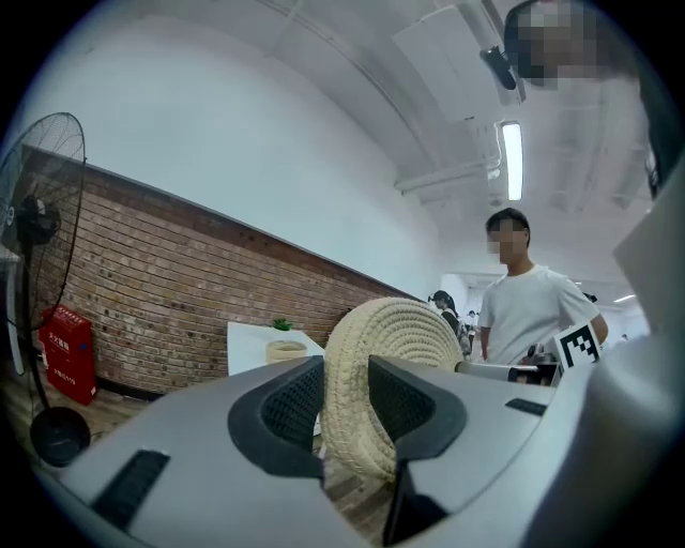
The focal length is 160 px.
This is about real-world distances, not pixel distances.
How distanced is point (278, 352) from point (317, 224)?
101.8 cm

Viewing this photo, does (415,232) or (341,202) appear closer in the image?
(341,202)

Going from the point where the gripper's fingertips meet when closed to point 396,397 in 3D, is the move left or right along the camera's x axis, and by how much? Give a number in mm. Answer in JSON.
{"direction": "right", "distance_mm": 22}

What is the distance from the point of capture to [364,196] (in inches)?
64.99

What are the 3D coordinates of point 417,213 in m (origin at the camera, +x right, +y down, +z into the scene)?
(1.234, -1.061, 2.489)

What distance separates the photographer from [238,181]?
0.883 m

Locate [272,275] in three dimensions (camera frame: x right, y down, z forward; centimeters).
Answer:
(-57.4, -0.7, 122.6)

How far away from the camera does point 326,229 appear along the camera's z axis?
137.7 cm

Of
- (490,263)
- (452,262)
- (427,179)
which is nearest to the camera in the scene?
(427,179)

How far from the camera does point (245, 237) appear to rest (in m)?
1.074

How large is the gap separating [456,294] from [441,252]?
7.126 feet

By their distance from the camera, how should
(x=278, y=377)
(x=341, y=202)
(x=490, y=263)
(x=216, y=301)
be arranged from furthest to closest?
(x=490, y=263)
(x=341, y=202)
(x=216, y=301)
(x=278, y=377)

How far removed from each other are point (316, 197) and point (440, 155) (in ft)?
5.909

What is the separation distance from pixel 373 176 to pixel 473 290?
19.324 feet

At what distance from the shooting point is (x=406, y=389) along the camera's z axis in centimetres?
7.0

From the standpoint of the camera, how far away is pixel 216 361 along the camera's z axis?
94.8 centimetres

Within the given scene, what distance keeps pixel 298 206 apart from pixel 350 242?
60.7 centimetres

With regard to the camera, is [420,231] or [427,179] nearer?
[427,179]

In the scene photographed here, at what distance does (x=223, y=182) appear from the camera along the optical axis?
822 mm

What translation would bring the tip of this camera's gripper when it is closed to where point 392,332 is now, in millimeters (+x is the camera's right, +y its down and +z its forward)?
(34, -4, 27)

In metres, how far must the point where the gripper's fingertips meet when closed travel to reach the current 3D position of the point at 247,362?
0.751

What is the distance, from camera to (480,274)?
2498 millimetres

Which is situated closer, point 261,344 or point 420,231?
point 261,344

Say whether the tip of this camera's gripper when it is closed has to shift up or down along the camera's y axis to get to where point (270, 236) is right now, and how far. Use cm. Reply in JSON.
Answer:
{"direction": "up", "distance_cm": 34.8}

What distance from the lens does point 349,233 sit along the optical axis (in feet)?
5.083

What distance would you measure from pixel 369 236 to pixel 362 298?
2.401 ft

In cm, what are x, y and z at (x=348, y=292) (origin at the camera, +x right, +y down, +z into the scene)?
(4.2, 17.9, 176.5)
